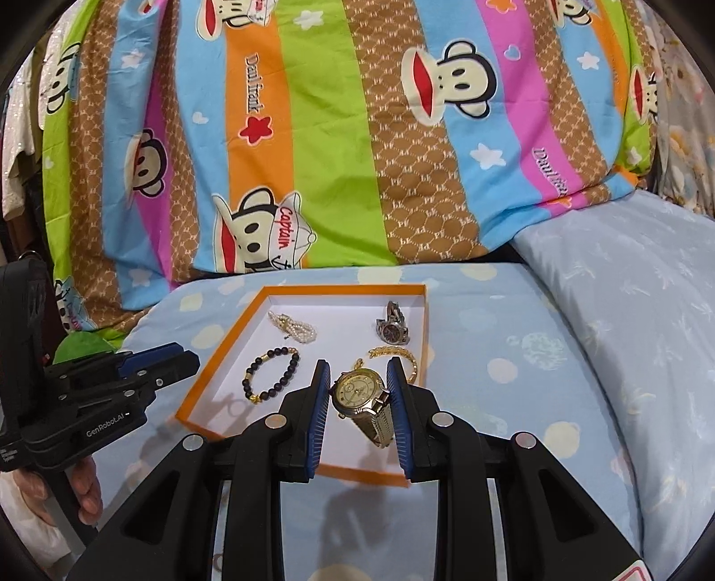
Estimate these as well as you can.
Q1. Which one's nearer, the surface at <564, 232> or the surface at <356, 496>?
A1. the surface at <356, 496>

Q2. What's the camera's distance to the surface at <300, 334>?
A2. 30.3 centimeters

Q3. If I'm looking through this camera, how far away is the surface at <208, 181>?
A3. 44.3 centimeters

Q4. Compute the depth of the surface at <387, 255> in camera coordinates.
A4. 42.9 centimeters

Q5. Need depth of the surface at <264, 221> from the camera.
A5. 46.8 centimeters

